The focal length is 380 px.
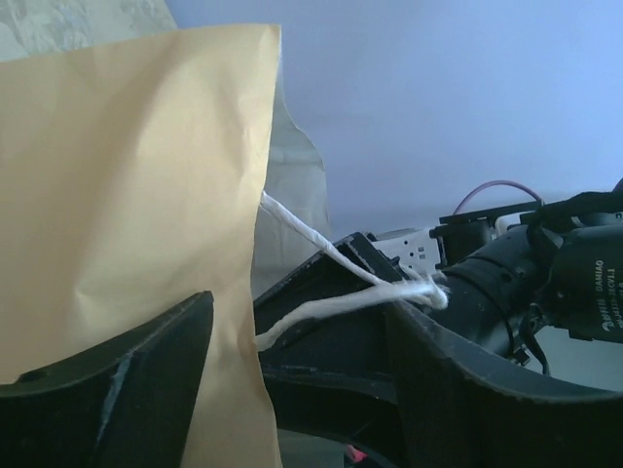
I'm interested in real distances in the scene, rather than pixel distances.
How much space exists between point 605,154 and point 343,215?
0.579 meters

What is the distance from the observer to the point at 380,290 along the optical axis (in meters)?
0.158

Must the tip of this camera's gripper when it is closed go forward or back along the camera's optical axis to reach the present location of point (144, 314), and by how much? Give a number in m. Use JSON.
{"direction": "back", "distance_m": 0.026}

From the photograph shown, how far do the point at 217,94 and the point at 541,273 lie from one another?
0.612 feet

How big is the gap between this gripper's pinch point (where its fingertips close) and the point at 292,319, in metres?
0.016

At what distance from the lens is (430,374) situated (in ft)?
0.280

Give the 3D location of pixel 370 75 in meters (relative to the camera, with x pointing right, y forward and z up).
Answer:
(0.098, 0.700, 0.298)

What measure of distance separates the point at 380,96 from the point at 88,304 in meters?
0.706

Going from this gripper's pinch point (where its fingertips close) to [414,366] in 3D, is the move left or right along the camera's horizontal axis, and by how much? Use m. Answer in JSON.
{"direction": "right", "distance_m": 0.033}

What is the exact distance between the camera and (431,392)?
85 mm

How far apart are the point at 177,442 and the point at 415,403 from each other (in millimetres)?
67

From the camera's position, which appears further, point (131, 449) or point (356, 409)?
point (356, 409)

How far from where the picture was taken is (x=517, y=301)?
0.642 ft

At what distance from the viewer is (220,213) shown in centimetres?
13.6

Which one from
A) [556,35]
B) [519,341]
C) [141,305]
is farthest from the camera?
[556,35]

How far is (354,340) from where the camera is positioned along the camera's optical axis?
0.159 metres

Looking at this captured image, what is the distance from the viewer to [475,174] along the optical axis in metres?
0.840

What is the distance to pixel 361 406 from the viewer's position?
8.37 inches

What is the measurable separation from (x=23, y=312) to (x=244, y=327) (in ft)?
0.231

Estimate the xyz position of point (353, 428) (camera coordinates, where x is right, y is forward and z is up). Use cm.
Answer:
(2.0, 20.5, -10.4)

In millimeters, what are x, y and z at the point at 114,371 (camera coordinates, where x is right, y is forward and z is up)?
(-40, 73, -26)

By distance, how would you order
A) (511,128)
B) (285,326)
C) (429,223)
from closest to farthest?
(285,326) < (511,128) < (429,223)

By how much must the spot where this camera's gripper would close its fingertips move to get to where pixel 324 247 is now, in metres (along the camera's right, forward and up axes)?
(0.011, 0.019, 0.020)

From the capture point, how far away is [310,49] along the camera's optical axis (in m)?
0.673

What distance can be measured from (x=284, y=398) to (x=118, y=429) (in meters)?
0.151

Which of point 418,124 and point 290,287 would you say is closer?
point 290,287

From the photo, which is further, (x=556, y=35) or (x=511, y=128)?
(x=511, y=128)
